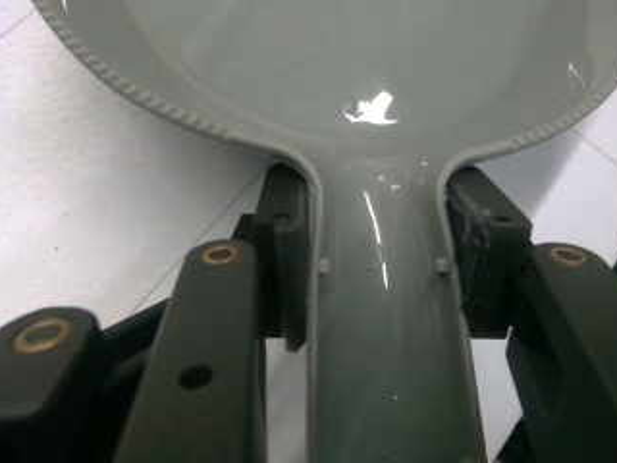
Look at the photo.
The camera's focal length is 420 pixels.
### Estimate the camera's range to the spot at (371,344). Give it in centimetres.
About 8.5cm.

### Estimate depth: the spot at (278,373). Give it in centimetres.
About 11.7cm.

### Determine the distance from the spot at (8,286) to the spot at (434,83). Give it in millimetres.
About 137mm.

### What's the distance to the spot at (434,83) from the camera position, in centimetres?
About 12.9cm.

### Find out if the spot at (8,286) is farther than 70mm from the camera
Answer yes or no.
Yes.

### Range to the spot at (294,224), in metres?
About 0.081m.

